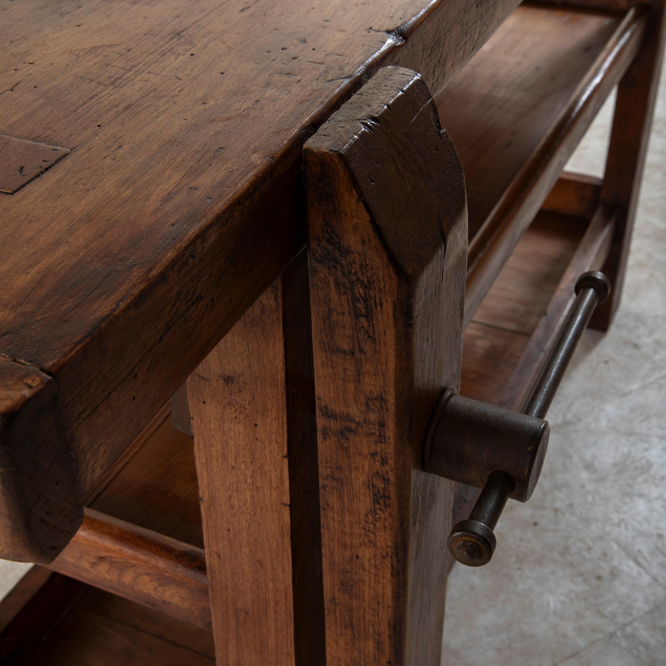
Along the viewing direction, how far away is point (x=378, y=216)?
A: 36.9 cm
B: 17.0 cm
C: 80.3 cm
C
Along the viewing direction, how far away is the iron vise hardware?
A: 90.7 cm
B: 47.9 cm
A
Along the viewing direction, how far away is point (x=72, y=557)?
A: 75.7 cm
B: 118.3 cm
B
